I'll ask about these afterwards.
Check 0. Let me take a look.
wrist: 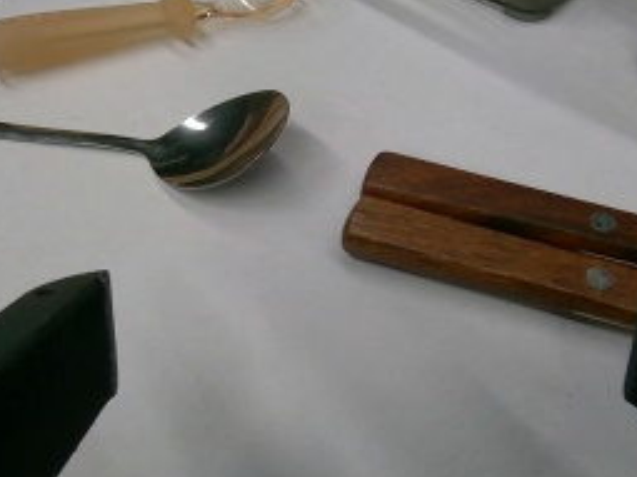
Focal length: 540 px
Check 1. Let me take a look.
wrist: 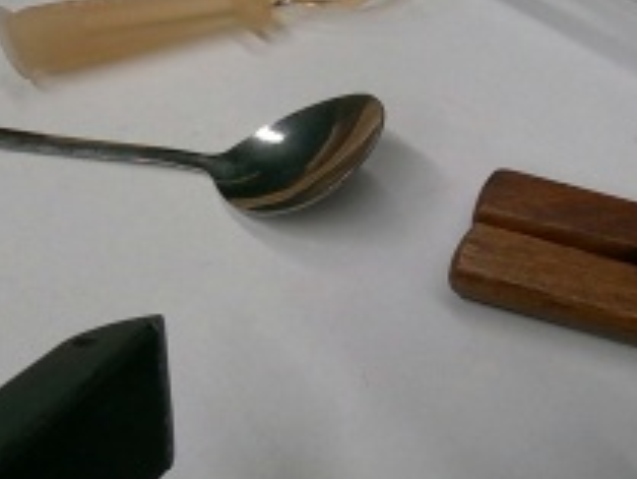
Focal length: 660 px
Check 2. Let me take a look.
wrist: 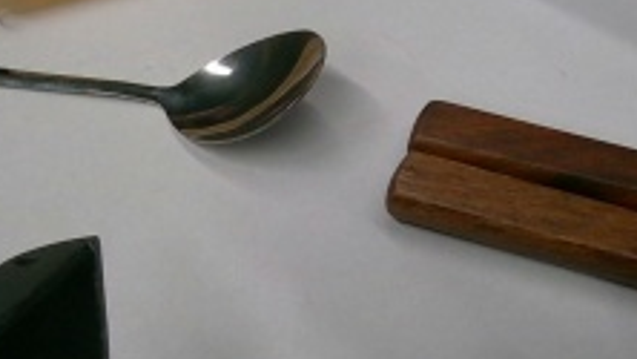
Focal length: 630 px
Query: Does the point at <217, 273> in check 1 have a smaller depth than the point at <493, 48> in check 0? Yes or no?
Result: Yes
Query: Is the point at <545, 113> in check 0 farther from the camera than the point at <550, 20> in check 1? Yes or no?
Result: No
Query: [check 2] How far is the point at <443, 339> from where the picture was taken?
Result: About 124mm
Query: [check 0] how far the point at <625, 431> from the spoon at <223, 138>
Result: About 121mm
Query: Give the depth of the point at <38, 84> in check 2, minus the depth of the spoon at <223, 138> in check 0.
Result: 35mm
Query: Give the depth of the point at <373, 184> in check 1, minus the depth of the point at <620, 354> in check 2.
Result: 49mm
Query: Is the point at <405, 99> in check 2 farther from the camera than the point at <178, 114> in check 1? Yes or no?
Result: No
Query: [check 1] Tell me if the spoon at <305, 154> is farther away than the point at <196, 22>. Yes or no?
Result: No
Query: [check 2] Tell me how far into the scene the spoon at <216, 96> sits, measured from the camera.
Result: About 161mm
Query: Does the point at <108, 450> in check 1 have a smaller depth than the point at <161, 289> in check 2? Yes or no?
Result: Yes
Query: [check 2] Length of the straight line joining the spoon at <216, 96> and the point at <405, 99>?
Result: About 50mm
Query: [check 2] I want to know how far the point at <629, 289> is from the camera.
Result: About 126mm
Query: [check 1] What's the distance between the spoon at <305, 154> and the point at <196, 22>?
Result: About 82mm
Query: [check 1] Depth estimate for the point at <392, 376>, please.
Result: About 132mm
